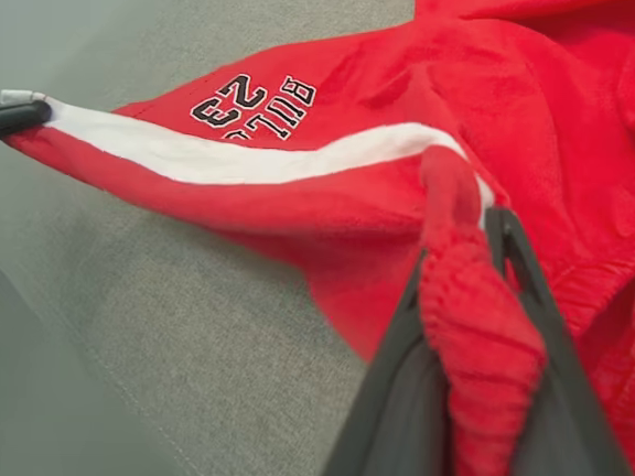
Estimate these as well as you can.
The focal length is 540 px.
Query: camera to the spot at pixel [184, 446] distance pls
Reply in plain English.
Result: That's 24.6 cm.
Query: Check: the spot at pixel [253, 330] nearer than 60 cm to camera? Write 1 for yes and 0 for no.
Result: 1
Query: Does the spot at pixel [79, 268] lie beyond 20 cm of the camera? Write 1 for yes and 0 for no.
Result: 1
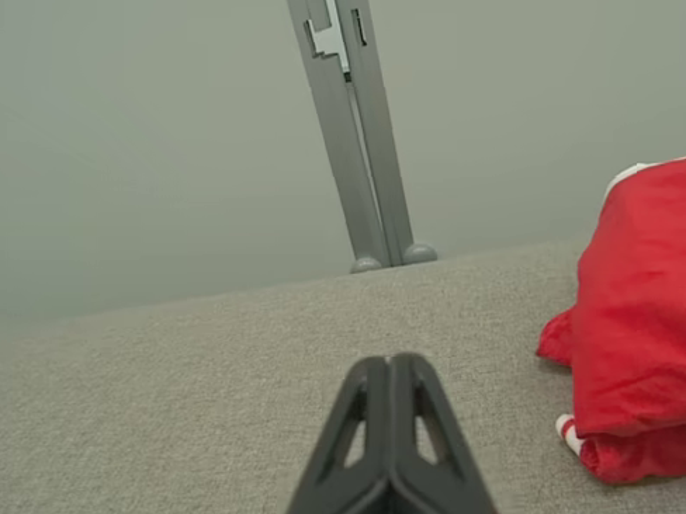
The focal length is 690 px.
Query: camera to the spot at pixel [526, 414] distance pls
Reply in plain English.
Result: That's 29.2 cm.
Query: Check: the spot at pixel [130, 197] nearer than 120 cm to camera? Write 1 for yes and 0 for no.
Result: 1
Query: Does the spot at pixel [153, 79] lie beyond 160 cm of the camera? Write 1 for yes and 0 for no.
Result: 0
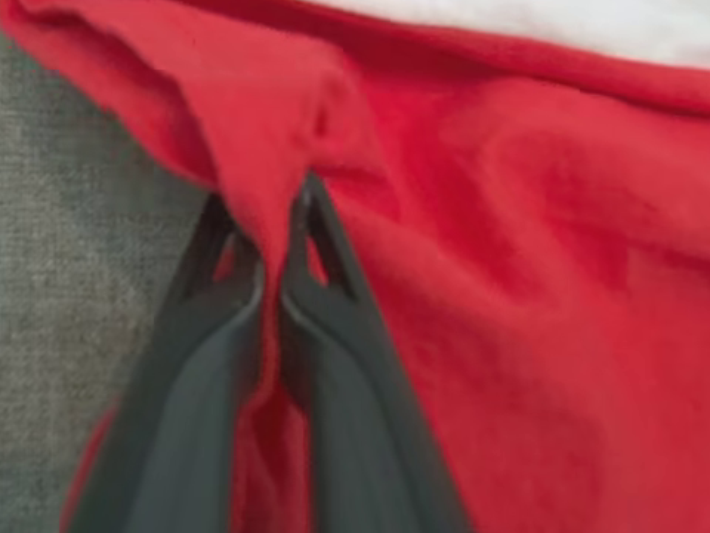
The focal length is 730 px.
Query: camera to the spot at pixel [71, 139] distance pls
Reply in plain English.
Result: That's 11.4 cm.
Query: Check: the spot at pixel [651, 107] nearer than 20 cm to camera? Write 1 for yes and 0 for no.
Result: 1
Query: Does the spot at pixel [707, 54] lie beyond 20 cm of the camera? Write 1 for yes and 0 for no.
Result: 0
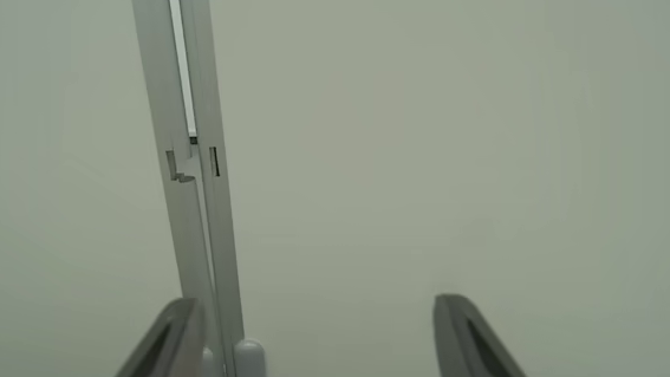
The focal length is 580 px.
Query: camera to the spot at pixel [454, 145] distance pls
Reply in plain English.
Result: That's 61.2 cm.
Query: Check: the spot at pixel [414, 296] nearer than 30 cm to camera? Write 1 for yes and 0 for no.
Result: 0
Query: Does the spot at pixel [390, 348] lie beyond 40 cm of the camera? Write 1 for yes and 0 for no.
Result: 1
